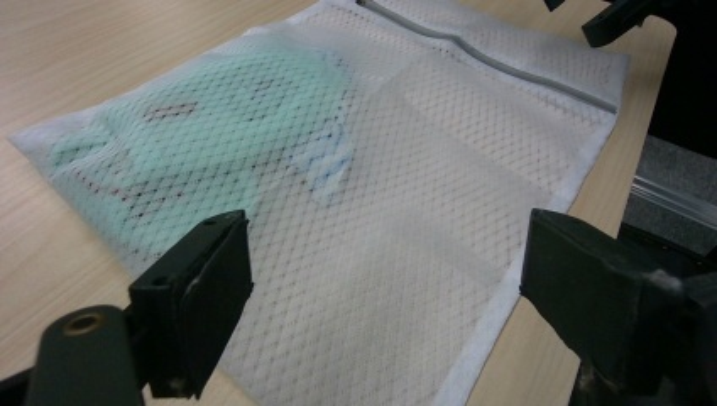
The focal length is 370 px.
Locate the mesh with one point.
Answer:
(372, 254)

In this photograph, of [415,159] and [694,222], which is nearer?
[415,159]

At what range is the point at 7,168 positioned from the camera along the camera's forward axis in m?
0.222

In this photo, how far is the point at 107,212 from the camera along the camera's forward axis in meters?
0.196

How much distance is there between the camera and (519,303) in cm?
19.3

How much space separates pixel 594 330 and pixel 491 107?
9.63 inches

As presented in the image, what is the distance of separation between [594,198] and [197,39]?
0.337 metres

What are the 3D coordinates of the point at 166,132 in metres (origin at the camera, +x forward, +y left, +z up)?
(0.217, 0.114, 0.042)

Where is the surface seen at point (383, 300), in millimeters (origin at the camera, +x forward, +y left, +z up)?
(188, -12, -50)

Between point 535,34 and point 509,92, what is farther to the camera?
point 535,34

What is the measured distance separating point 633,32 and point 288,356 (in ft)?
1.539

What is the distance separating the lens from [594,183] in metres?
0.250

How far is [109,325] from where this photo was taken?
6.0 centimetres

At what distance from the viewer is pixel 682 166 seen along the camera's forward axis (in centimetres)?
125.0

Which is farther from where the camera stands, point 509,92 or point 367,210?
point 509,92

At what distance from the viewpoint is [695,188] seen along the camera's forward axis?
119.2cm

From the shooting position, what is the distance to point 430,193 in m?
0.232

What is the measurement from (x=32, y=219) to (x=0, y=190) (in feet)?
0.110
